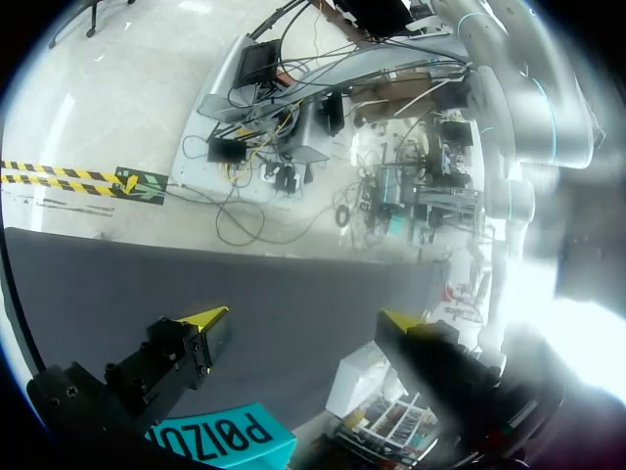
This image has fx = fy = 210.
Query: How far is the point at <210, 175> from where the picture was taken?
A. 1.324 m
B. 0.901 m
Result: B.
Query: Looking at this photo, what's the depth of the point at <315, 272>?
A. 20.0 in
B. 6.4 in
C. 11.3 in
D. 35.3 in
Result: A.
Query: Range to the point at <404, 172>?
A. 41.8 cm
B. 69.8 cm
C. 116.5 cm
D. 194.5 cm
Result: D.
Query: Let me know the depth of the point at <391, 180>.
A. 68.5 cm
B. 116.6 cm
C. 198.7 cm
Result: C.
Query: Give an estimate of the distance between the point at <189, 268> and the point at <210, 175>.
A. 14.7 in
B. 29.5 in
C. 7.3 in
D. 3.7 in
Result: B.
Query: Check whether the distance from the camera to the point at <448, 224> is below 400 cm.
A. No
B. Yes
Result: B.
